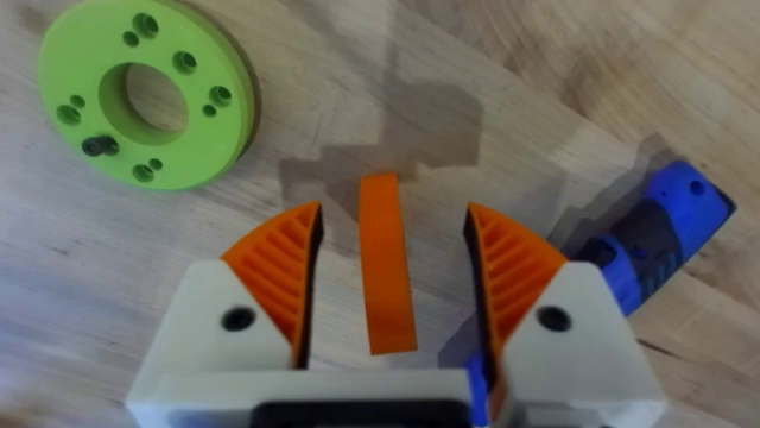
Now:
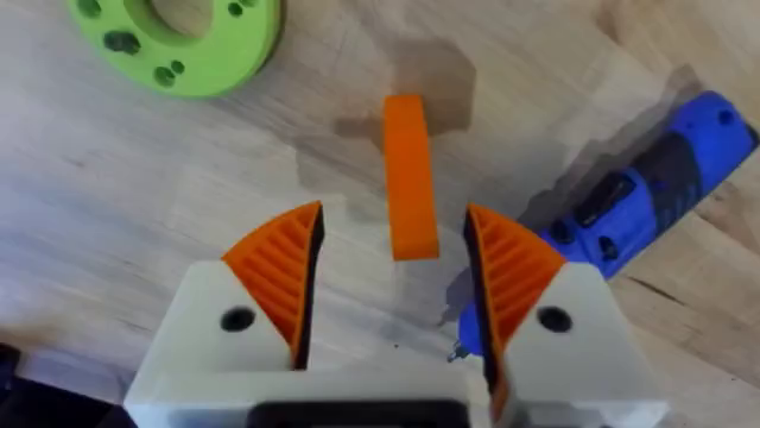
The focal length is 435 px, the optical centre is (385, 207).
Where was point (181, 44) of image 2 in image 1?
[158, 144]
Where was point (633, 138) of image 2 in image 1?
[611, 203]
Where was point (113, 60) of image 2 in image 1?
[93, 162]
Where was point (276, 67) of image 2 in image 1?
[253, 154]
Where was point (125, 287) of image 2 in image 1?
[112, 367]
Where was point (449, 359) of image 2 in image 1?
hidden
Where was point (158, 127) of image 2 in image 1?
[140, 215]
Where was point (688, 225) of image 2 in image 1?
[676, 283]
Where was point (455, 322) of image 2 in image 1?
hidden
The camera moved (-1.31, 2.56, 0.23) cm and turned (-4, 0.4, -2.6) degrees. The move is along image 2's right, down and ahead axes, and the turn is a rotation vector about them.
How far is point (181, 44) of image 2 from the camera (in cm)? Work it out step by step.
Match in image 1: (158, 144)
Lens distortion: small
With the camera's turn undone = (158, 144) rotated by (4, -0.4, 2.6) degrees = (155, 102)
Shift in y = 102 - 44 = 58 px
Pixels from centre = 102 - 207 = -105 px
Depth = (focal length * move down - pixels from centre * move ahead) / shift = (435 * 2.56 - (-105) * 0.23) / 58 = (1113.6 - (-24.15)) / 58 = 1137.75 / 58 = 19.6 cm
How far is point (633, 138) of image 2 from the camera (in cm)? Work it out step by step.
Match in image 1: (611, 203)
Lens distortion: small
With the camera's turn undone = (611, 203) rotated by (4, -0.4, 2.6) degrees = (608, 183)
Shift in y = 183 - 138 = 45 px
Pixels from centre = 183 - 207 = -24 px
Depth = (focal length * move down - pixels from centre * move ahead) / shift = (435 * 2.56 - (-24) * 0.23) / 45 = (1113.6 - (-5.52)) / 45 = 1119.12 / 45 = 24.9 cm
